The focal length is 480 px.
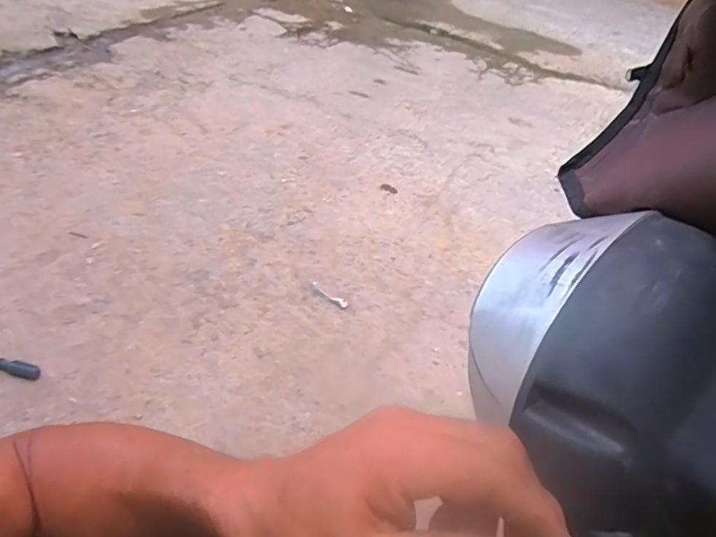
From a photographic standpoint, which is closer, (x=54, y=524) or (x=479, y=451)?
(x=479, y=451)

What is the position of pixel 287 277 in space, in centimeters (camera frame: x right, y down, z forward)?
(-20.3, 2.5, 132.8)

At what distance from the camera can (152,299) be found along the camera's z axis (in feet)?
3.86

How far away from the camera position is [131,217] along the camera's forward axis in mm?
1404

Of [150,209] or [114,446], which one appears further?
[150,209]

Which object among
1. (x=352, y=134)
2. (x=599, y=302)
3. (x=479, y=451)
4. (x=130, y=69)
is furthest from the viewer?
(x=130, y=69)

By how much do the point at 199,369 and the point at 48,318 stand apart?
40.7 cm

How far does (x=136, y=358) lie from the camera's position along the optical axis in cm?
105.2

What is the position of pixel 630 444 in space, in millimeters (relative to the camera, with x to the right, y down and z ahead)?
(112, 73, 209)

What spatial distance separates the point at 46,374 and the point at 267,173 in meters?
0.99

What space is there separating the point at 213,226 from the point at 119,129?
72.0 cm

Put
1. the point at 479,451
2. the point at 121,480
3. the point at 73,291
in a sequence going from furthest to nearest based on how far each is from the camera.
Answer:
1. the point at 73,291
2. the point at 121,480
3. the point at 479,451

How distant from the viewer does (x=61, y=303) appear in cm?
113.3

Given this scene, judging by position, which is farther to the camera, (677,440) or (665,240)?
(665,240)

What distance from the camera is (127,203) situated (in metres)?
1.45

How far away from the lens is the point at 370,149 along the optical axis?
1925 millimetres

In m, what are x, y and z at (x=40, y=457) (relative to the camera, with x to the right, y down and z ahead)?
(-0.219, 0.131, 0.310)

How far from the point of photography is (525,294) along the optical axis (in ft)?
0.83

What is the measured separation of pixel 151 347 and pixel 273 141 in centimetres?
107.4

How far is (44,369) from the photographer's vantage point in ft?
3.31

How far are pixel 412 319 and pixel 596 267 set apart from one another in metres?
1.07

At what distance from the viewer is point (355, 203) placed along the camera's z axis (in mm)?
1648

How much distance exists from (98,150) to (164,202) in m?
0.41
